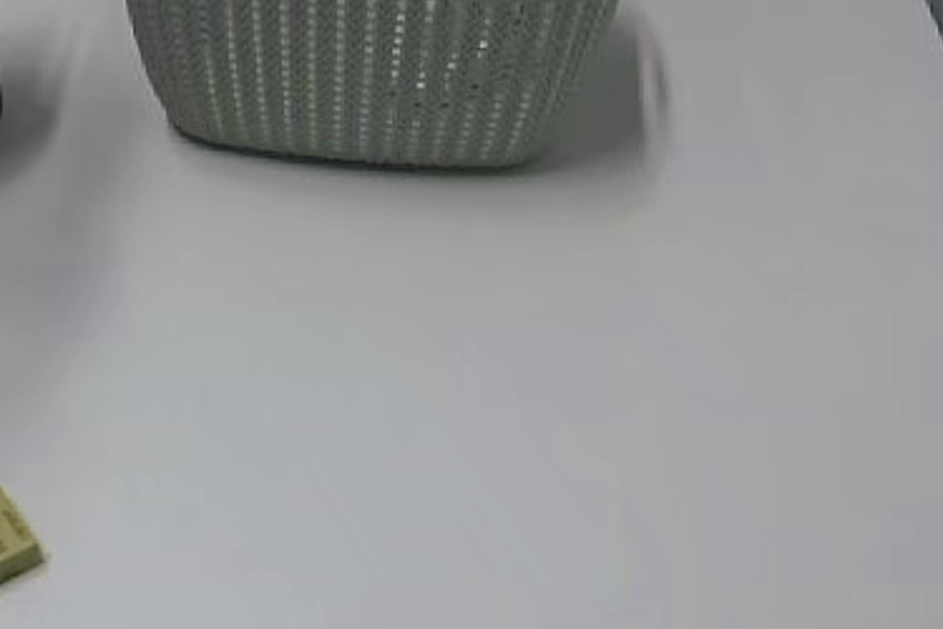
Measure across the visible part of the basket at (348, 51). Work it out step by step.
Real size: about 17.3 cm
Edge pixels: (142, 52), (589, 52)
Apparent size = 589 - 142 = 447 px
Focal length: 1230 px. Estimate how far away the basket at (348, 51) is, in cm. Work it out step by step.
Depth = focal length * real size / apparent size = 1230 * 17.3 / 447 = 47.6 cm
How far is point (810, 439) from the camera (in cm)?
42.9
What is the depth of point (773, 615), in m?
0.386
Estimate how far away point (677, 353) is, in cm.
45.4
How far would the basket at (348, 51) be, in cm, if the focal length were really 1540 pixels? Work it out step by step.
Depth = focal length * real size / apparent size = 1540 * 17.3 / 447 = 59.6 cm
